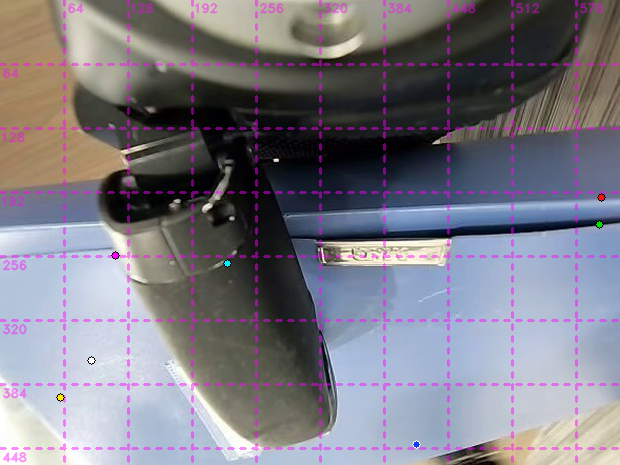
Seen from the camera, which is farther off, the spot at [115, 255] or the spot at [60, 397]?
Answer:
spot at [60, 397]
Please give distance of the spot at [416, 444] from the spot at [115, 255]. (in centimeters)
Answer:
19.9
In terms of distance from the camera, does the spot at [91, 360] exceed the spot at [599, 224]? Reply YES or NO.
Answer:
YES
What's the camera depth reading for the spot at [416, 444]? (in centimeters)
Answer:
19.3
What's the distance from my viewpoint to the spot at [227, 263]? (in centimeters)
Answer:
6.0
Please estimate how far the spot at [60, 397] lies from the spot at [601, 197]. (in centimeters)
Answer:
23.6
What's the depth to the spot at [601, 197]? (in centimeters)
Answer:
10.5
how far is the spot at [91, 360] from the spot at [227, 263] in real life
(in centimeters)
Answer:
12.1
